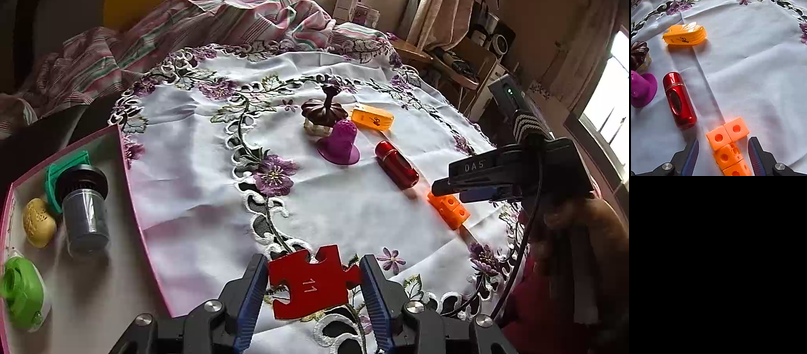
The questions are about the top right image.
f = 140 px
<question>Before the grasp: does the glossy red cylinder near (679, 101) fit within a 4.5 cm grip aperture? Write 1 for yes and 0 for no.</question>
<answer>1</answer>
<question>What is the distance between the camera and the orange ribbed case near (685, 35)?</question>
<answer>18 cm</answer>
